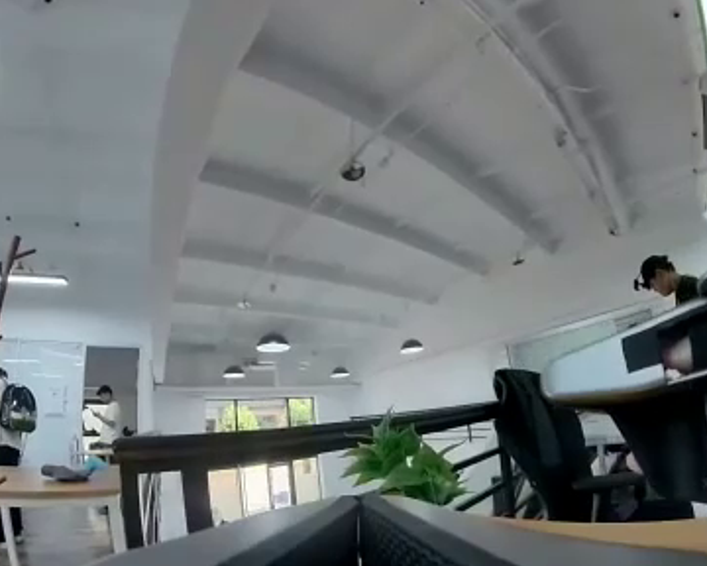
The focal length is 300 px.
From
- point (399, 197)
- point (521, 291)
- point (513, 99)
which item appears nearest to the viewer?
point (513, 99)

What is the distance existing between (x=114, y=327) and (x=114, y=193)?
2.183 metres

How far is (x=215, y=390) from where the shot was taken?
553.4cm

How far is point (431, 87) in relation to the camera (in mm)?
2506

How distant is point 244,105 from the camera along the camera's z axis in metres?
2.589

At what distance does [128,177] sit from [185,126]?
2613mm

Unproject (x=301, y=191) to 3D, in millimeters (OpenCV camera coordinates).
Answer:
(-646, -1161, 3770)

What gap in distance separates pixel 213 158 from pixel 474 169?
2.947 metres

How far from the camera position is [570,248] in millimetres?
4794

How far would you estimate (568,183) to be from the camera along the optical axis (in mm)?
3550

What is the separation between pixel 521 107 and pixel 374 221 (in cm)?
234.9

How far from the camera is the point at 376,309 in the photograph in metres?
6.754

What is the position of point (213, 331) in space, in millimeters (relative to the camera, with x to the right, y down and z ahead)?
(-2966, 922, 5872)

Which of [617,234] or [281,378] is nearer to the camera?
[617,234]

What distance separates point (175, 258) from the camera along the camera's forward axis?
76.19 inches

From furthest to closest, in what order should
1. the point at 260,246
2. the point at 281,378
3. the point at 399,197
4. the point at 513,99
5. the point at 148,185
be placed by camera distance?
the point at 281,378, the point at 260,246, the point at 399,197, the point at 148,185, the point at 513,99

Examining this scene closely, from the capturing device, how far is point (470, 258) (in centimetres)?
553.0

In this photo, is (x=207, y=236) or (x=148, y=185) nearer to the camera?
(x=148, y=185)

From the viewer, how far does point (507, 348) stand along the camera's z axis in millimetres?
5229

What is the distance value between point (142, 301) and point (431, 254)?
4.937m

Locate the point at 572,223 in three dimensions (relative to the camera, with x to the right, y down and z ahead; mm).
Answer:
(3565, -1149, 4345)

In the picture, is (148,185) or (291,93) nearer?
(291,93)

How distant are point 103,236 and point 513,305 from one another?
270.02 inches
